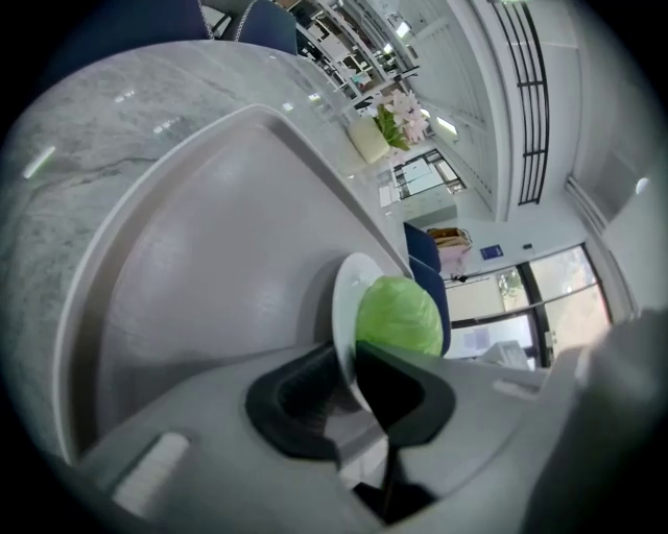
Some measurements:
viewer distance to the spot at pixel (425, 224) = 3.965 meters
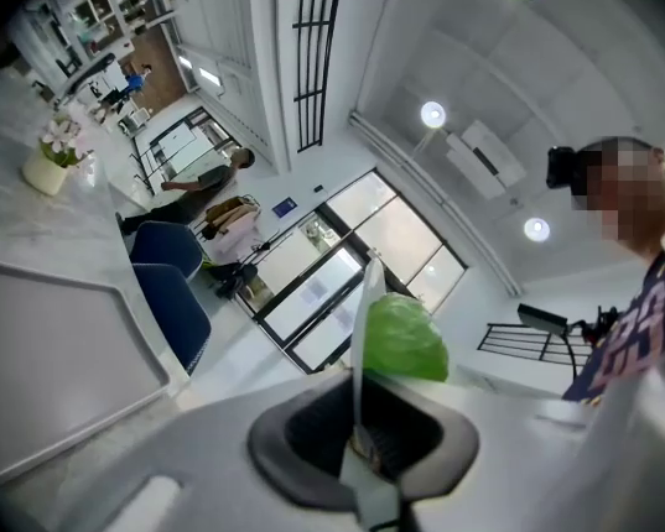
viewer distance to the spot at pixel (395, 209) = 4.607 meters
